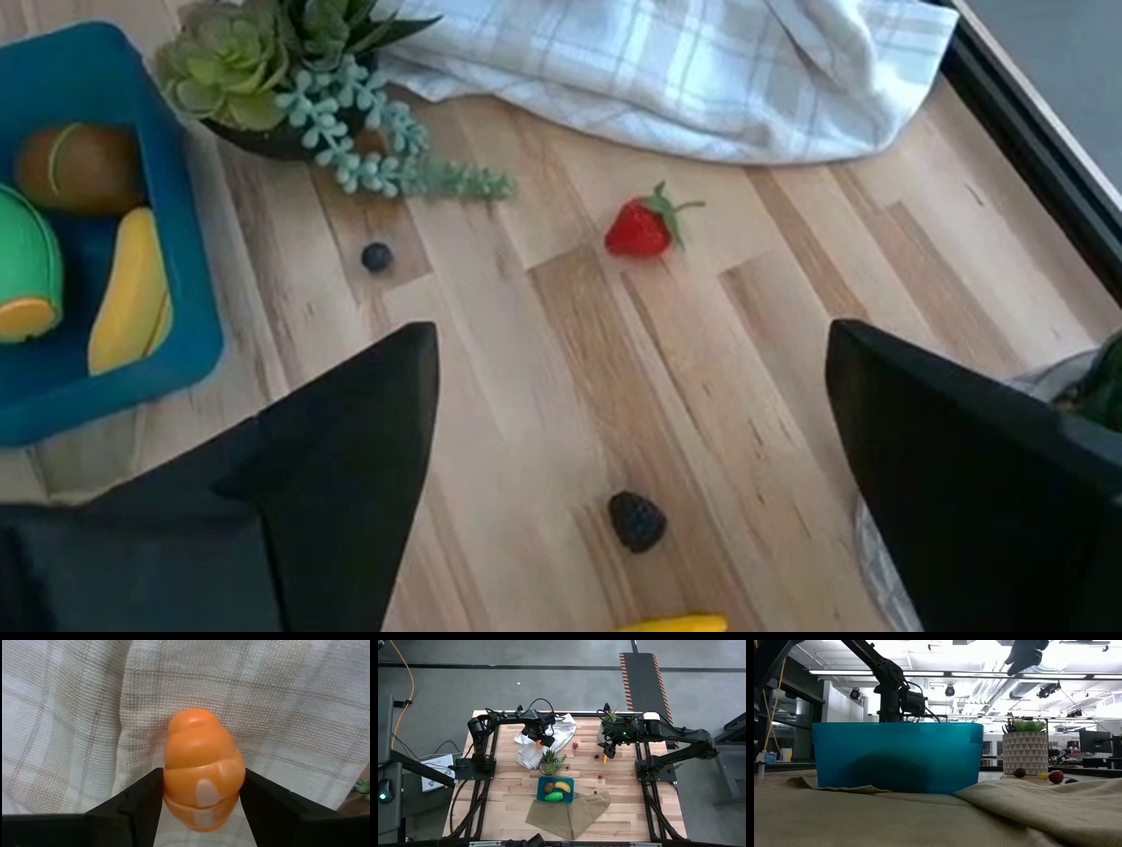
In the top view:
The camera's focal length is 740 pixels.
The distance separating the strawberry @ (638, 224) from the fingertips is 10.5 inches.
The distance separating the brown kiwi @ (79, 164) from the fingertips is 14.1 inches.
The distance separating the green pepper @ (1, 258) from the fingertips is 14.4 inches.
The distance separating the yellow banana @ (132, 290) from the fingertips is 12.9 inches.
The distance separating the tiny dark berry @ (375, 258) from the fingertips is 11.7 inches.
